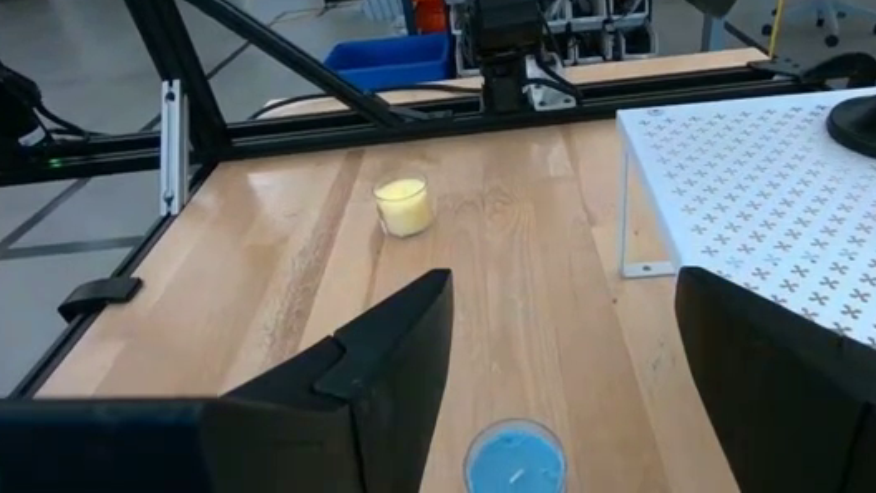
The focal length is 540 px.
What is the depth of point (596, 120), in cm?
66.2
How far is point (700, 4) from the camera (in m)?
0.237
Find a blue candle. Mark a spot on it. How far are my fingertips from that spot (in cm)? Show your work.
Where the fingertips would meet: at (562, 289), depth ~ 10.9 cm
Blue candle: at (515, 462), depth ~ 26.8 cm
Ahead = object depth - fingertip depth = 26.8 - 10.9 = 15.9 cm
Right of the fingertips ~ -0.8 cm
Down from the fingertips ~ 11.4 cm
Distance = sqrt(ahead**2 + right**2 + down**2) = sqrt(15.9**2 + (-0.8)**2 + 11.4**2) = 19.6 cm
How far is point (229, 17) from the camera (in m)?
0.569
